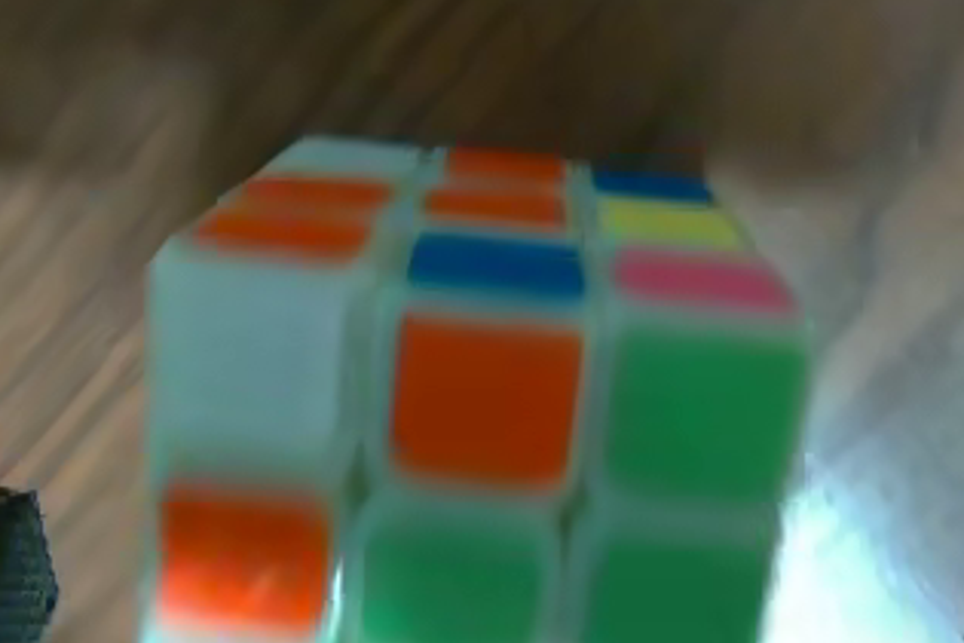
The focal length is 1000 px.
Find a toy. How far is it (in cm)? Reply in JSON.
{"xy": [482, 356], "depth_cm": 8.0}
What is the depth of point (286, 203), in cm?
9.8
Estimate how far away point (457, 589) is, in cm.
8.5
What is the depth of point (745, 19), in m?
0.13
